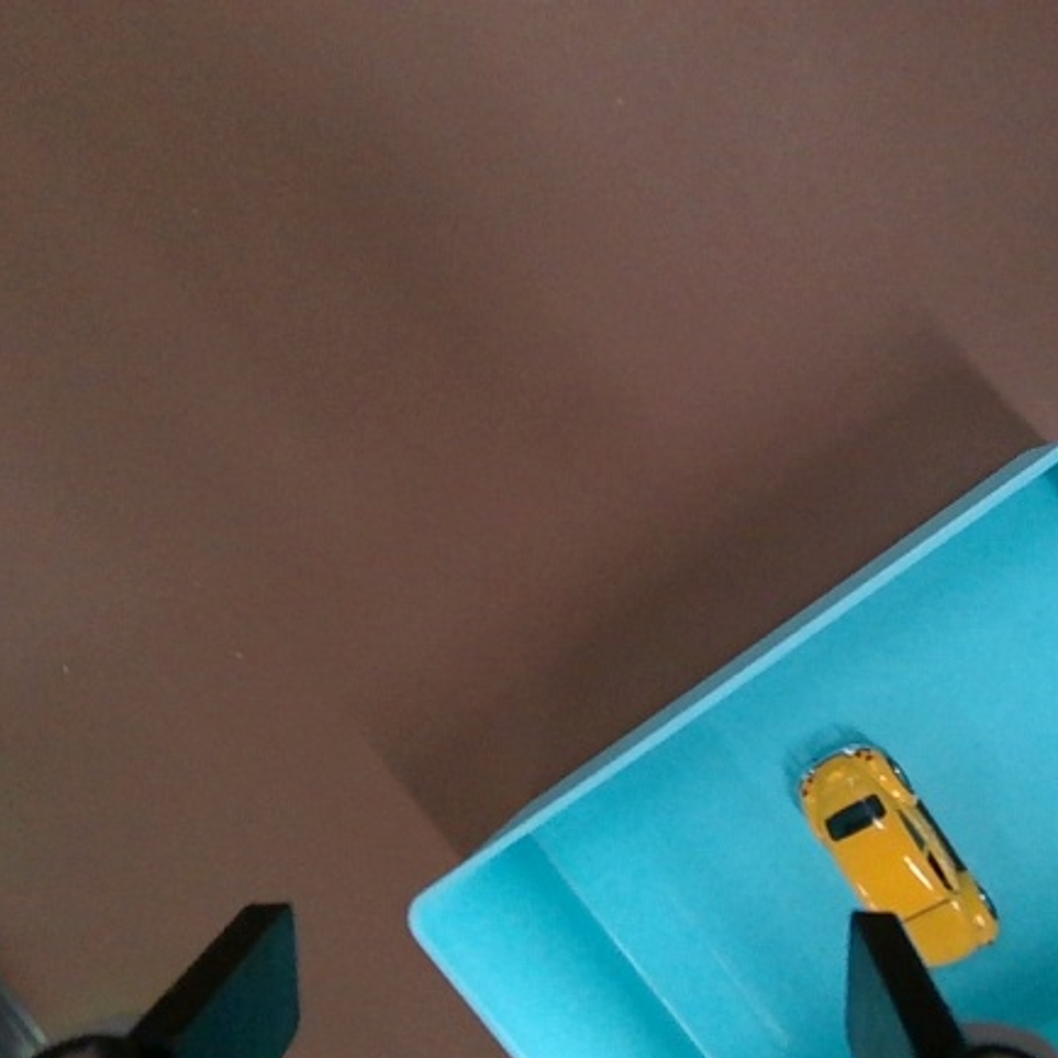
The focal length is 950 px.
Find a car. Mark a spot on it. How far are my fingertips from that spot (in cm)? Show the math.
Where the fingertips would meet: at (580, 932), depth ≈ 16.4 cm
Car: at (898, 854), depth ≈ 39.1 cm
Ahead = object depth - fingertip depth = 39.1 - 16.4 = 22.7 cm
Right of the fingertips ≈ 11.7 cm
Down from the fingertips ≈ 5.1 cm
Distance = sqrt(ahead^2 + right^2 + down^2) = sqrt(22.7^2 + 11.7^2 + 5.1^2) = 26.0 cm
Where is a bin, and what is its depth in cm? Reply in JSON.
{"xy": [586, 973], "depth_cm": 43.7}
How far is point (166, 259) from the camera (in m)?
0.45
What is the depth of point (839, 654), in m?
0.41
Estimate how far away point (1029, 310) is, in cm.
37.2
